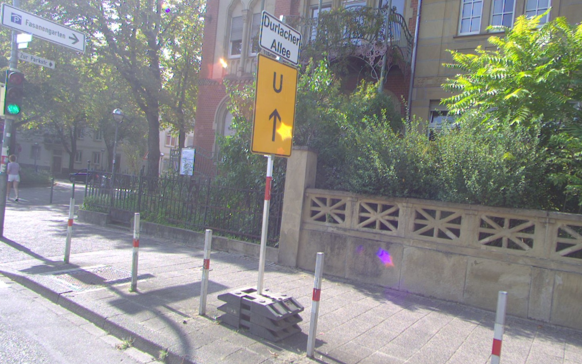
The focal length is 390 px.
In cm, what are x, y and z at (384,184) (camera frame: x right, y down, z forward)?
(145, 4, 607)

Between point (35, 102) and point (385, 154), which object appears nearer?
point (385, 154)

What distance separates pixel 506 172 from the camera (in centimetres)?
499

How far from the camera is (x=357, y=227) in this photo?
6315 millimetres

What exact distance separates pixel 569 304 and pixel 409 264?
2.05 m

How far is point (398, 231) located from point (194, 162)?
9.73m

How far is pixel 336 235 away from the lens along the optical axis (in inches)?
255

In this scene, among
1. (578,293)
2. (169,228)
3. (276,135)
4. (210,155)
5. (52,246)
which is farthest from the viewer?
(210,155)

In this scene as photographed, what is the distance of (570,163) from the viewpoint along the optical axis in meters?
4.95

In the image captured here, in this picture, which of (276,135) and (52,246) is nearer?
(276,135)

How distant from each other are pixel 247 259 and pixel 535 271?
462cm

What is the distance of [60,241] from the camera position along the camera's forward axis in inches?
316

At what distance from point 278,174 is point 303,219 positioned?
1.07 metres

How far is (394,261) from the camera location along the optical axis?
19.3 feet

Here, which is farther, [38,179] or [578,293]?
[38,179]

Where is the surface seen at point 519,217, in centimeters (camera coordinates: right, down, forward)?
(303, 45, 500)

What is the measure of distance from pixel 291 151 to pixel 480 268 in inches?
123

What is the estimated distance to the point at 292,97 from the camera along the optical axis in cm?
412

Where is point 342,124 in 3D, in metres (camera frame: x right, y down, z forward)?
(0.96, -1.01, 7.28)

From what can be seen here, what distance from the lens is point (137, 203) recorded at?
442 inches

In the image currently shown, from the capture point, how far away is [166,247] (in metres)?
8.02

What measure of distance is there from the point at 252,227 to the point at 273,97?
436 cm

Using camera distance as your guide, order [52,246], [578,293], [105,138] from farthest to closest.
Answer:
1. [105,138]
2. [52,246]
3. [578,293]
